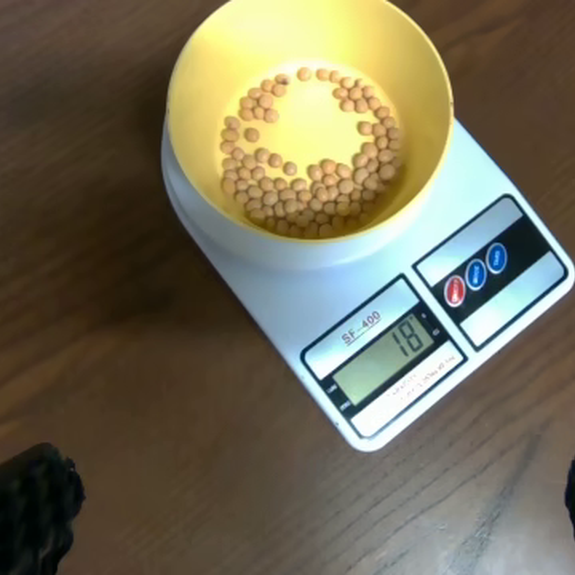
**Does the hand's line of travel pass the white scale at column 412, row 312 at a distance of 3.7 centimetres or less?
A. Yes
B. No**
B.

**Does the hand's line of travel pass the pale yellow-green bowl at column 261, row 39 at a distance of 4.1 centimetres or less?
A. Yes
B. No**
B.

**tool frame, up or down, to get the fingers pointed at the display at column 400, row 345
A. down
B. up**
A.

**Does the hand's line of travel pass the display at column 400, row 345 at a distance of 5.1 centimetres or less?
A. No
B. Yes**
A.

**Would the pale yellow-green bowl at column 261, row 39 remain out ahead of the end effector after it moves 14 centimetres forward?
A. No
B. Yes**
B.

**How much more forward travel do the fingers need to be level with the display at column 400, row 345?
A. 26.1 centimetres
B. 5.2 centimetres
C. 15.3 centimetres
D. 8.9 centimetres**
C.

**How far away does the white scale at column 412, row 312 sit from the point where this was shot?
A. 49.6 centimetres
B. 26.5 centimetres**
B.

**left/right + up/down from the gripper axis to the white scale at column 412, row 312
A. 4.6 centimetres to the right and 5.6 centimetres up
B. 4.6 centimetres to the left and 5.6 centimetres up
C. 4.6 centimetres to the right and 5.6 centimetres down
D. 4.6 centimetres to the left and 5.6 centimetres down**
C.

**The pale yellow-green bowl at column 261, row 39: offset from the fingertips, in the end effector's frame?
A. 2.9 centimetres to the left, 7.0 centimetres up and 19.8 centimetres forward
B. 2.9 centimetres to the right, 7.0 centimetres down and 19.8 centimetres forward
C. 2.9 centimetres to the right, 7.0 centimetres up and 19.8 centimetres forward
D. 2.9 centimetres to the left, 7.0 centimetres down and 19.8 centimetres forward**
A.

